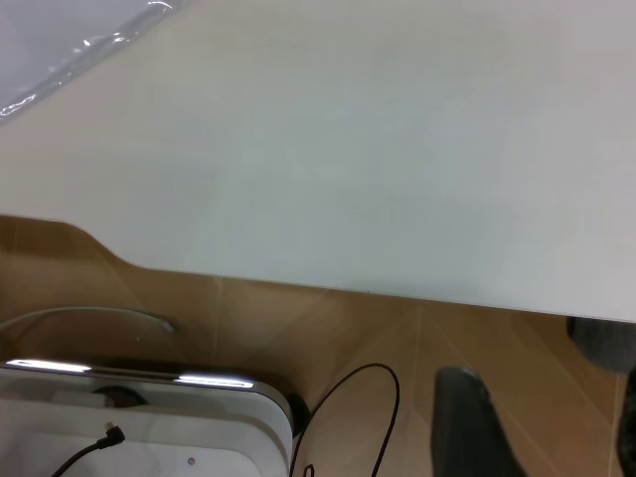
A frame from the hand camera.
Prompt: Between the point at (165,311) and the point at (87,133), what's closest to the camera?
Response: point at (87,133)

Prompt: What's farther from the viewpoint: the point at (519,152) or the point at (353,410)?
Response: point at (353,410)

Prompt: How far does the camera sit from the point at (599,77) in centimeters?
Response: 42.2

